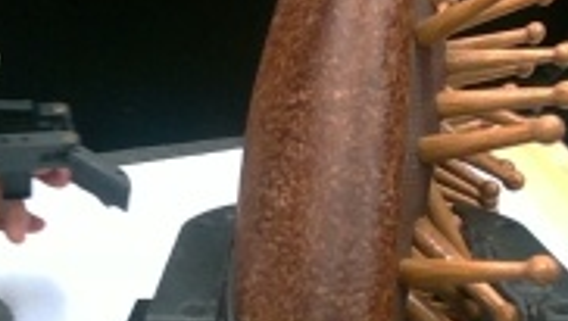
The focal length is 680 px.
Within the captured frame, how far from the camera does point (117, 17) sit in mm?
1065

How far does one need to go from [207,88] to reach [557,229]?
0.757 metres

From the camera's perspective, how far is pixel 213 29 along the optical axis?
1.119 m

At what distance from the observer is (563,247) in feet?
1.763

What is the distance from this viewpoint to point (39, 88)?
1.124 m

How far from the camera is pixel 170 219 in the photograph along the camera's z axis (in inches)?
20.76

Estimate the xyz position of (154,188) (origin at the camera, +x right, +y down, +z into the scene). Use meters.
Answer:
(-0.105, 0.023, 0.553)

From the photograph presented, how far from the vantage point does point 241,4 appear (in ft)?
3.609

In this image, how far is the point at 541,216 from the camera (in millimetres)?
562

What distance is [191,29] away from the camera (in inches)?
43.62

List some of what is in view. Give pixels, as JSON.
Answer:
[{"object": "hairbrush", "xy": [329, 201]}]

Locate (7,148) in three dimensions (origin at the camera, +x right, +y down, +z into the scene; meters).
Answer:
(-0.144, -0.006, 0.355)
